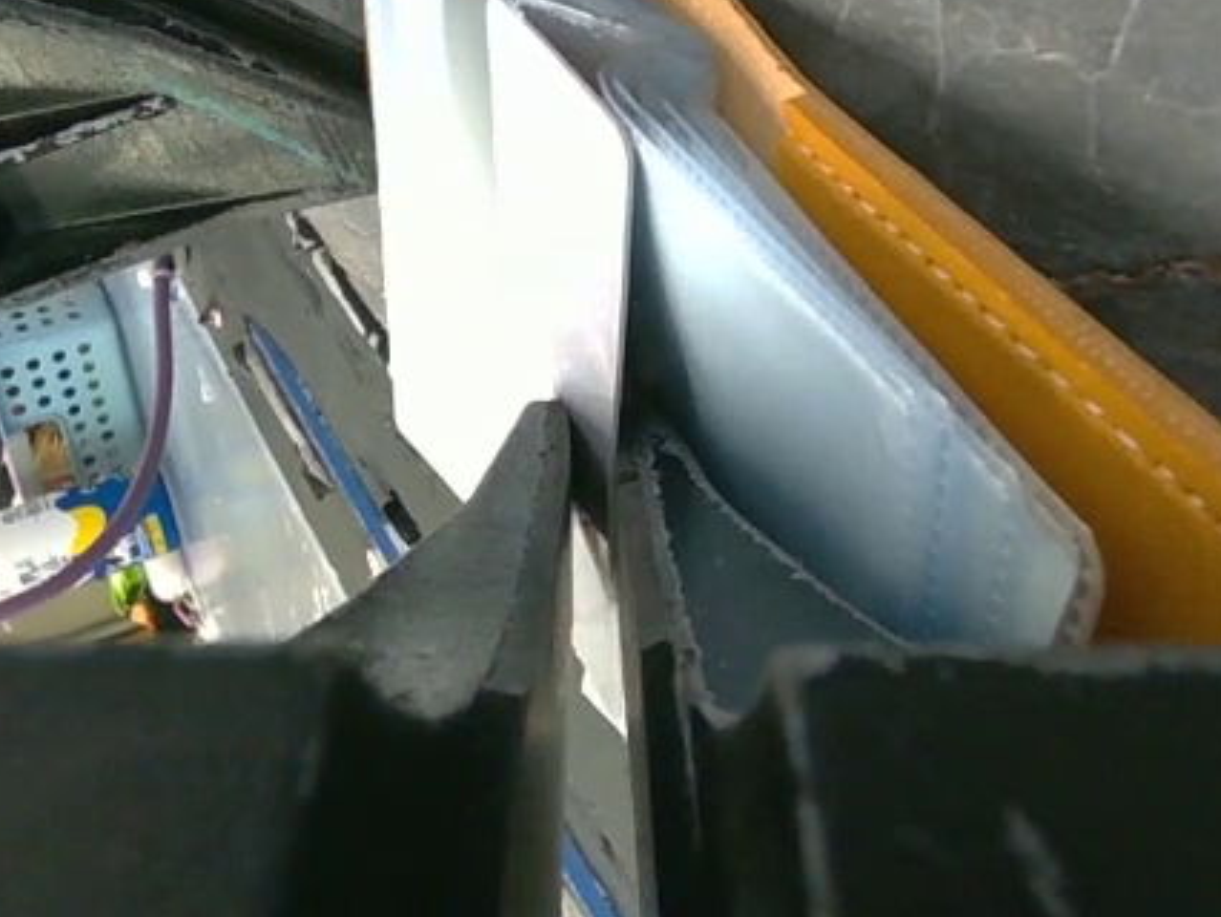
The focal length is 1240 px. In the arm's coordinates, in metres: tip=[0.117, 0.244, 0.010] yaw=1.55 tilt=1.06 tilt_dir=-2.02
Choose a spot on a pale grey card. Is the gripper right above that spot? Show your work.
Pale grey card: at (557, 210)
Going straight down, the gripper lands at: (664, 398)
Offset right in the picture ≈ -0.005 m
Offset up in the picture ≈ 0.027 m
Picture right, in the arm's axes = (cos(yaw), sin(yaw)) = (cos(1.55), sin(1.55)) = (0.021, 1.000)
Picture up, in the arm's axes = (-sin(yaw), cos(yaw)) = (-1.000, 0.021)
Move = offset right * picture right + offset up * picture up = -0.005 * (0.021, 1.000) + 0.027 * (-1.000, 0.021) = (-0.027, -0.004) m
Target = tip + move = (0.117, 0.244) + (-0.027, -0.004) = (0.090, 0.240) m
Distance to move = sqrt((-0.027)^2 + (-0.004)^2) = 0.027 m
Lined up (within 0.02 m)? 0.027 >= 0.02, so no
